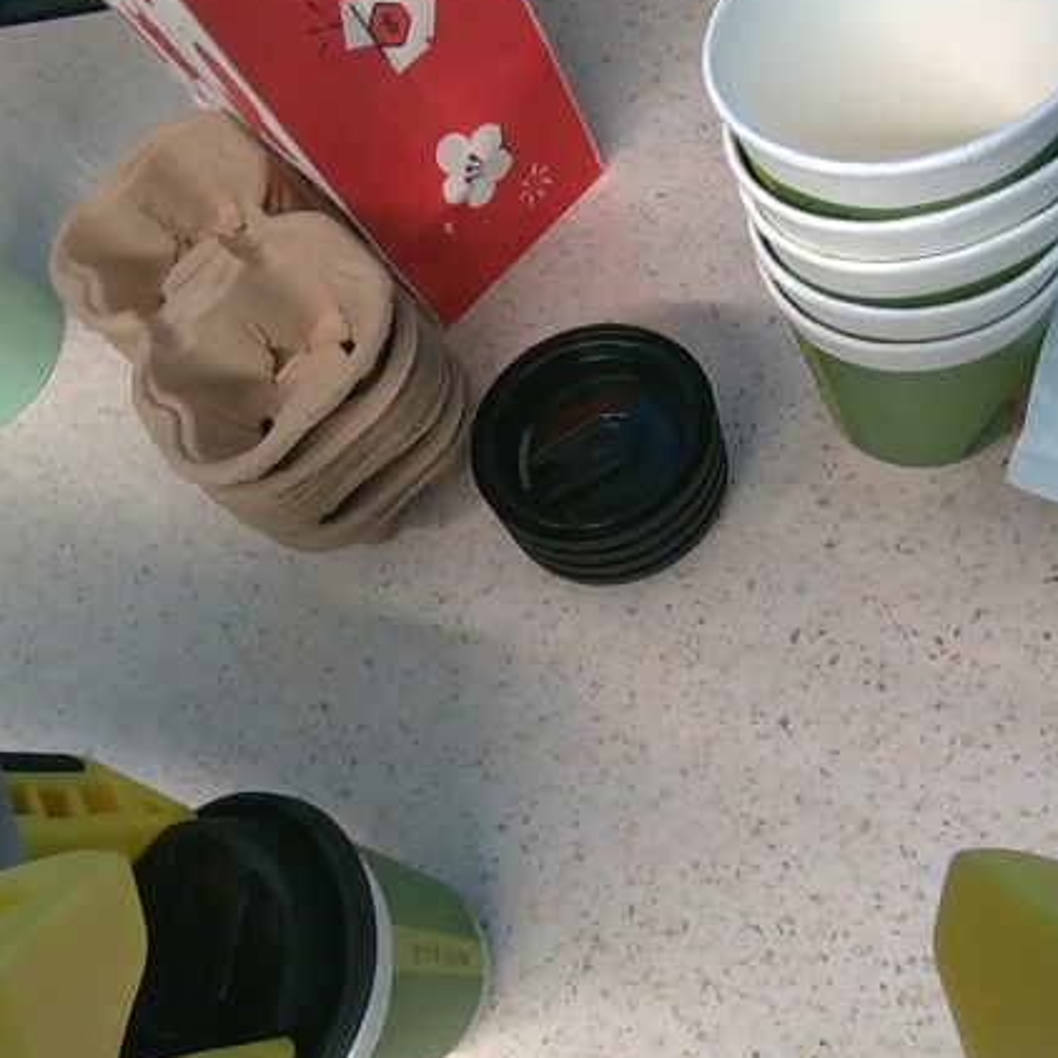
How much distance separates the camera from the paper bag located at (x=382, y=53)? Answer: About 36.6 cm from the camera.
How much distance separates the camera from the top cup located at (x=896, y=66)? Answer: About 25.3 cm from the camera.
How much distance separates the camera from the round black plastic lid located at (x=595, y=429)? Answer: About 37.0 cm from the camera.
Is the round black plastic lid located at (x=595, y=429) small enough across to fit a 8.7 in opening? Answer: Yep
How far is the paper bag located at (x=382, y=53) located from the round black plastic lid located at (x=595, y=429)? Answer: Around 16.2 cm, point to point.
